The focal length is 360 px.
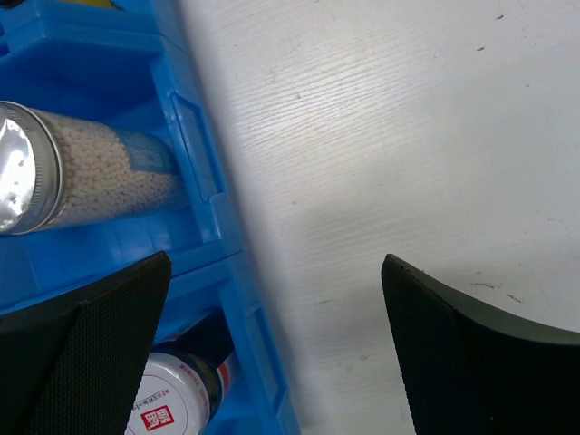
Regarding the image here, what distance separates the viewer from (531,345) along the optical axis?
5.8 centimetres

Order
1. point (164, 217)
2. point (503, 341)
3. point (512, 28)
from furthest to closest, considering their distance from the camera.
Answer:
point (164, 217) > point (512, 28) > point (503, 341)

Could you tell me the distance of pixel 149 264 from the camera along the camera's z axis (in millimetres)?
131

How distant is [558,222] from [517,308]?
2.53 inches

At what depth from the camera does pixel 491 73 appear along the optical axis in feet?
0.767

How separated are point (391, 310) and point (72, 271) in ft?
1.013

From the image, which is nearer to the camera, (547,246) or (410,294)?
(410,294)

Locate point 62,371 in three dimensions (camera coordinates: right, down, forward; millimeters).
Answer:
(-53, 34, 81)

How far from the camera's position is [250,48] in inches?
10.63

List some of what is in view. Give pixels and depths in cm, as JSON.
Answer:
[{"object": "bead-filled cylinder", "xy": [101, 173], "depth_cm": 17.5}, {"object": "jar lid", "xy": [168, 412], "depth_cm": 20.2}]

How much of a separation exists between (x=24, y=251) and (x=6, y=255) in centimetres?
1.7

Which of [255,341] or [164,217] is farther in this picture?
[164,217]

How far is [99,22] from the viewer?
20.2cm

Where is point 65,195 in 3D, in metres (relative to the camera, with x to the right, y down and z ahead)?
(-0.101, -0.012, 0.158)

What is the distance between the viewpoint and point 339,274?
271 millimetres

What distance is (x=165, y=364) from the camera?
0.663 ft

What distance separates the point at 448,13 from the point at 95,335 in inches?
10.77

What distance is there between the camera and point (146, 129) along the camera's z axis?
294mm
